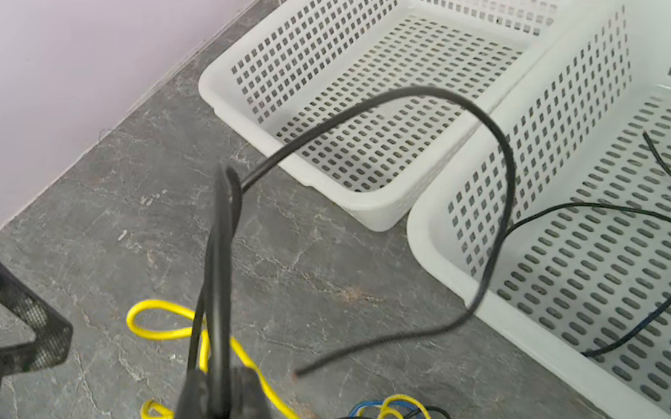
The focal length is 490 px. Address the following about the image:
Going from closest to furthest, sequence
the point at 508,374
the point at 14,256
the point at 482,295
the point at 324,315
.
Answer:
the point at 482,295 < the point at 508,374 < the point at 324,315 < the point at 14,256

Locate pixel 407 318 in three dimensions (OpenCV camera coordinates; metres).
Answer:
(0.052, 0.079, 0.450)

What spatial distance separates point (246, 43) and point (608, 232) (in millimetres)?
363

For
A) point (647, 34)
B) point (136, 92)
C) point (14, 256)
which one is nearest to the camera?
point (647, 34)

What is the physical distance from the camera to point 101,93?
0.668m

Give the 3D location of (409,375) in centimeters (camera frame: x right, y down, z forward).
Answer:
(4.9, 11.5, 42.7)

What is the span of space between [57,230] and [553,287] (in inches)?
20.53

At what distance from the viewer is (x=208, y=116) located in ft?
2.064

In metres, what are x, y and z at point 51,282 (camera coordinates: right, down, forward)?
(-0.326, 0.082, 0.527)

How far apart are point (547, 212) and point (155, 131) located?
0.456 m

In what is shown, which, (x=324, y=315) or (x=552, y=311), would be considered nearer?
(x=552, y=311)

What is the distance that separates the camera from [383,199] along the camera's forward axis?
15.22 inches

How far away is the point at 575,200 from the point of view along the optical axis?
0.479 metres

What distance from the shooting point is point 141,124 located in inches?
25.54

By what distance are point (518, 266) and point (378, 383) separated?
0.143 m

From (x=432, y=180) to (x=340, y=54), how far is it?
0.951ft

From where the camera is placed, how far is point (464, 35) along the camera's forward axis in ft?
2.005

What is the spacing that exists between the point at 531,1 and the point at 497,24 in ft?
0.151

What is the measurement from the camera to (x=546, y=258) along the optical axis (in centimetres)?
45.3

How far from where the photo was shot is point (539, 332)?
32.2 centimetres

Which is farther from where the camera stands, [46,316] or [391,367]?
[391,367]

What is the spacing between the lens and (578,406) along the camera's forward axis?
40.4 centimetres

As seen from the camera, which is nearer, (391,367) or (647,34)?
(391,367)
